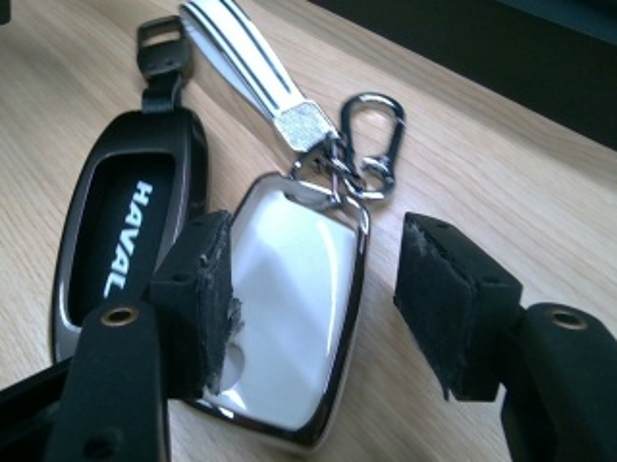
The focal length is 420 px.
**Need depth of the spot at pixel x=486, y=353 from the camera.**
The depth is 2.8 in.

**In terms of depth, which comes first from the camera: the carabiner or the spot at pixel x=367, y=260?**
The spot at pixel x=367, y=260 is closest.

